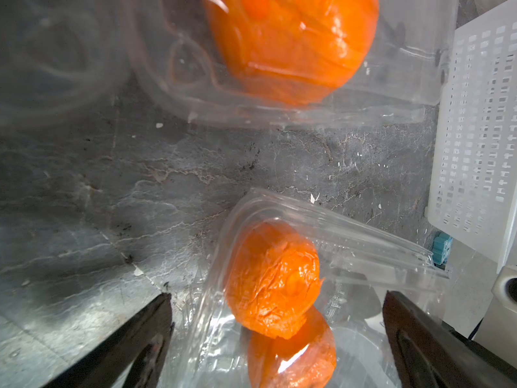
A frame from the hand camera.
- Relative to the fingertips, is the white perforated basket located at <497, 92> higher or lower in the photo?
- In the photo, the white perforated basket located at <497, 92> appears higher than the fingertips.
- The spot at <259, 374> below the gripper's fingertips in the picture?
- Yes.
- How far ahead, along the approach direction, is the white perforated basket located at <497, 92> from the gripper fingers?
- Around 219 mm forward.
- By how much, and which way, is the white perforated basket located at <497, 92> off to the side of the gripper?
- My estimate is 263 mm right.
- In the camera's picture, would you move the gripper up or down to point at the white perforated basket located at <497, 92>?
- Move the hand up.
